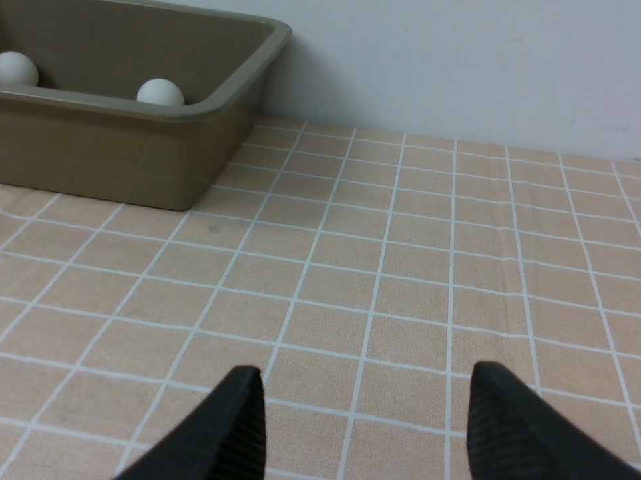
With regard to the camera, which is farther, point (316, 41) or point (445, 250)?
point (316, 41)

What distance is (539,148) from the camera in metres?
0.579

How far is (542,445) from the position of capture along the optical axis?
0.083 meters

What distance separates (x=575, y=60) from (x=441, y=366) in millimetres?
339

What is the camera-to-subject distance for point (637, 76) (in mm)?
525

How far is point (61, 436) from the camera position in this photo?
0.285 meters

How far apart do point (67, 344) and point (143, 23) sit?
33.7 cm

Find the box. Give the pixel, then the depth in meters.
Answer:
(75, 154), 0.420 meters

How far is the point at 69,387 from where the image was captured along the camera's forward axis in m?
0.309

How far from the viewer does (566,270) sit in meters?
0.416

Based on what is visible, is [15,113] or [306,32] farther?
[306,32]

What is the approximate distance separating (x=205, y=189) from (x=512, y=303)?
23.9 cm

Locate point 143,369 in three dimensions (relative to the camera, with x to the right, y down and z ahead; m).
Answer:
(-0.092, 0.068, 0.321)

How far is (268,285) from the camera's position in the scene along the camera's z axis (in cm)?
38.3

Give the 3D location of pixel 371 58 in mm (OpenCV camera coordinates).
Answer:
(47, -168, 561)

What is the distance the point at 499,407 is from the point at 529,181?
18.18 inches

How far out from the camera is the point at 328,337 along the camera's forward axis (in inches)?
13.67
